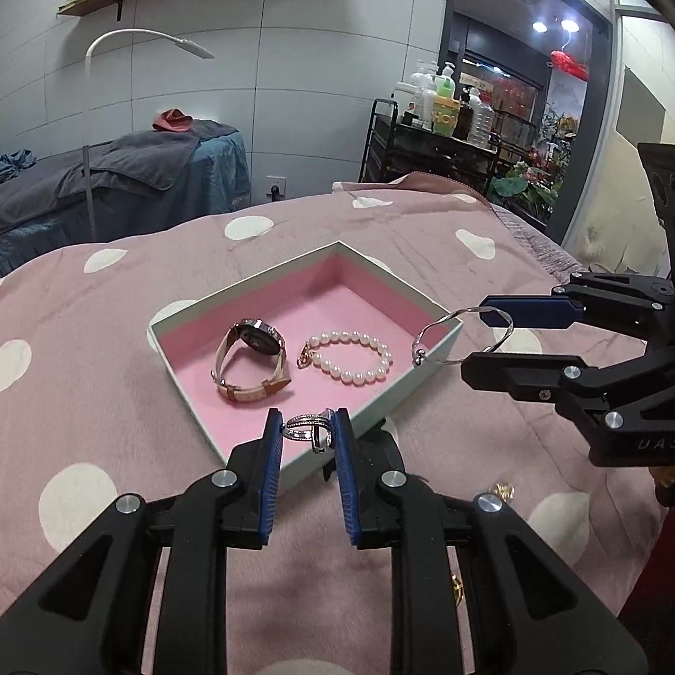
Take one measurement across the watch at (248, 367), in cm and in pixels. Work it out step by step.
Real span ≈ 6.2 cm
Endpoints: (241, 319), (254, 400)
Span in pixels = sqrt((254 - 241)^2 + (400 - 319)^2) = 82 px
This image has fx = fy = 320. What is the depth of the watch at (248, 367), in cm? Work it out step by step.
Depth = focal length * real span / span in pixels = 320 * 6.2 / 82 = 24.2 cm
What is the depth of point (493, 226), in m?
0.45
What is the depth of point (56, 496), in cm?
14.7
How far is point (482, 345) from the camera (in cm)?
27.2
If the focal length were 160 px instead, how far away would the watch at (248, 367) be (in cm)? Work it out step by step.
Depth = focal length * real span / span in pixels = 160 * 6.2 / 82 = 12.1 cm
